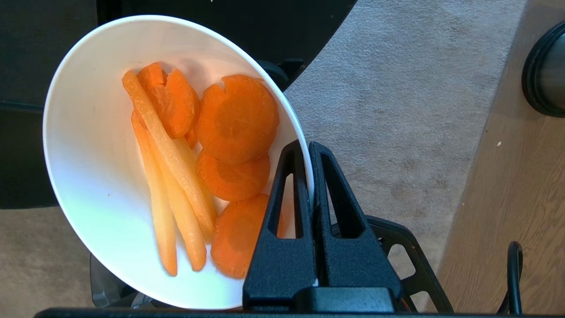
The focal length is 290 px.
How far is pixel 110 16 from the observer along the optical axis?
0.859 feet

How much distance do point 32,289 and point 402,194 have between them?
3.847 feet

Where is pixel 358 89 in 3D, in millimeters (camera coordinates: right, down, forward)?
(183, -173, 697)

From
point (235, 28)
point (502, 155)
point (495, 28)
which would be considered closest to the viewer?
point (235, 28)

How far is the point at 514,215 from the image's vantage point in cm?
80.0

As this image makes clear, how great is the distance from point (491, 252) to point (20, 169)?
3.563 ft

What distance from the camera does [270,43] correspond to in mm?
266

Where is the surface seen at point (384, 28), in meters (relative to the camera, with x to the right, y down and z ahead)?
(0.234, -0.306, 0.659)

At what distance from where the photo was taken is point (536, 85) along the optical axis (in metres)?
0.67

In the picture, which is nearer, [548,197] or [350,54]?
[350,54]

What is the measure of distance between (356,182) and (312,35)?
559 millimetres

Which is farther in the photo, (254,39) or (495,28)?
(495,28)

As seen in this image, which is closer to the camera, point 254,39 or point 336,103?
point 254,39

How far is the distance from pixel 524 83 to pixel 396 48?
32.8 cm

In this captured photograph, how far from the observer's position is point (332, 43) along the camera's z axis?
67.1 cm

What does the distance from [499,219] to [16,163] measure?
41.32 inches

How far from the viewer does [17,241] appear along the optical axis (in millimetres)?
844

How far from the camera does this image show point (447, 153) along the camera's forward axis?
2.429ft

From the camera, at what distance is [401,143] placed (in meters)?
0.73

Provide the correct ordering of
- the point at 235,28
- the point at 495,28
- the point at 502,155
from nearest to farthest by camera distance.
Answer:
1. the point at 235,28
2. the point at 495,28
3. the point at 502,155

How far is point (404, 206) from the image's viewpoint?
788mm

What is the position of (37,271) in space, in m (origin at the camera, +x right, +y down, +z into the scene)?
(-0.765, 0.347, 0.876)

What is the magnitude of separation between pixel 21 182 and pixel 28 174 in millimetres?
15
